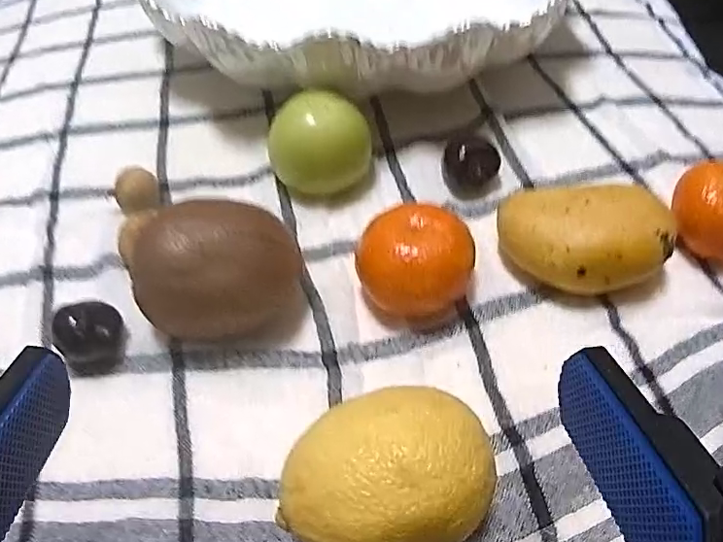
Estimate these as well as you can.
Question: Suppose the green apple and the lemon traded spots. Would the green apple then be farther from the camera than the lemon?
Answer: no

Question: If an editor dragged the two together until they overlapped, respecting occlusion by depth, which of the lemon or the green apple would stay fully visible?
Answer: the lemon

